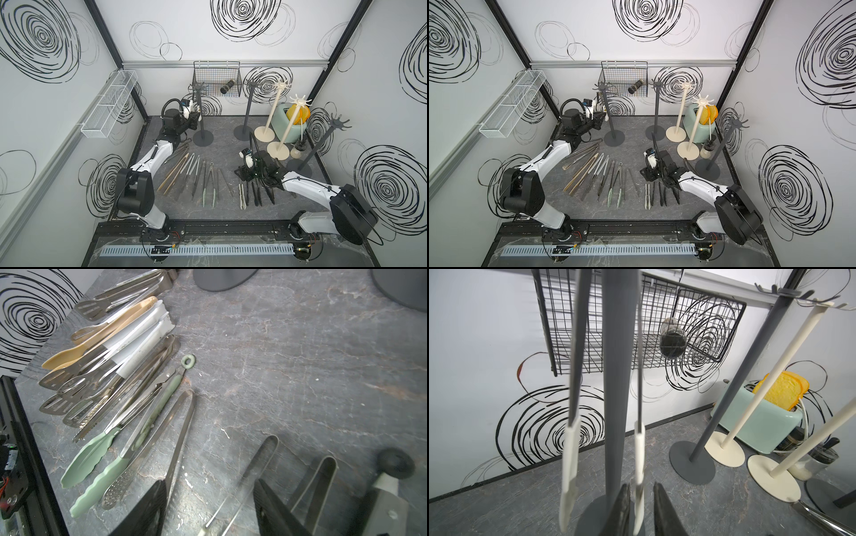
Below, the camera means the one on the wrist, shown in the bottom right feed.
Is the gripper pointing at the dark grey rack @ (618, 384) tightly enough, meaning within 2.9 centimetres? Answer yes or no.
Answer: No
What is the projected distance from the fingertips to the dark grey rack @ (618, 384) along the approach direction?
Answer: 3.8 centimetres
